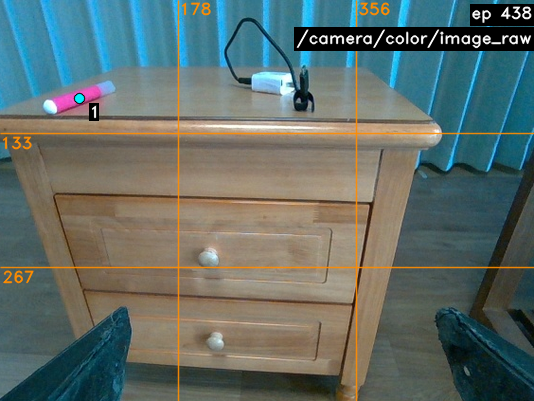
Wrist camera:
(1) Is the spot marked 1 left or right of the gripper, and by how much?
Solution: 8.2 in to the left, roughly.
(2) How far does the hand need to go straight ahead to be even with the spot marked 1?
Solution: 15.3 in more.
